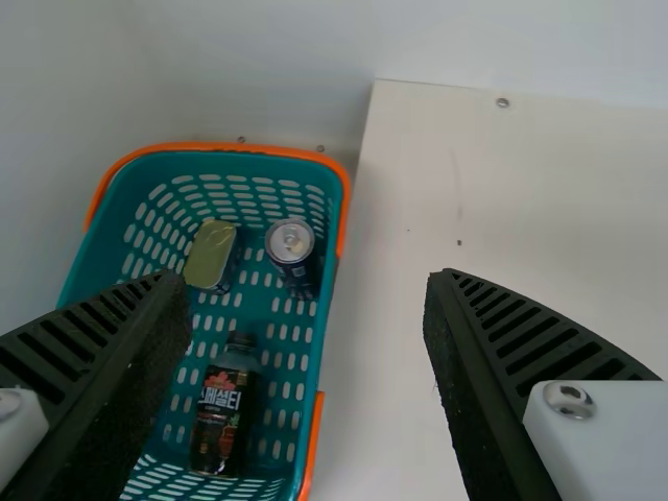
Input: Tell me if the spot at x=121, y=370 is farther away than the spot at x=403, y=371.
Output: No
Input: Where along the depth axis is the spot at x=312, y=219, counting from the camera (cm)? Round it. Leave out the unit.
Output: 55
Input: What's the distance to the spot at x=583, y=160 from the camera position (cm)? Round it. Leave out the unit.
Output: 48
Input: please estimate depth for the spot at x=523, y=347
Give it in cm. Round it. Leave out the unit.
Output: 8
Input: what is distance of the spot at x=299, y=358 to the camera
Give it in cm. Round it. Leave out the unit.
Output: 55
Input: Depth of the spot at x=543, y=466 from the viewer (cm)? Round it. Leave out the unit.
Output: 6
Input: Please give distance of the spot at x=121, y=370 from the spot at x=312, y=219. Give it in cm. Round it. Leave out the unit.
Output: 47
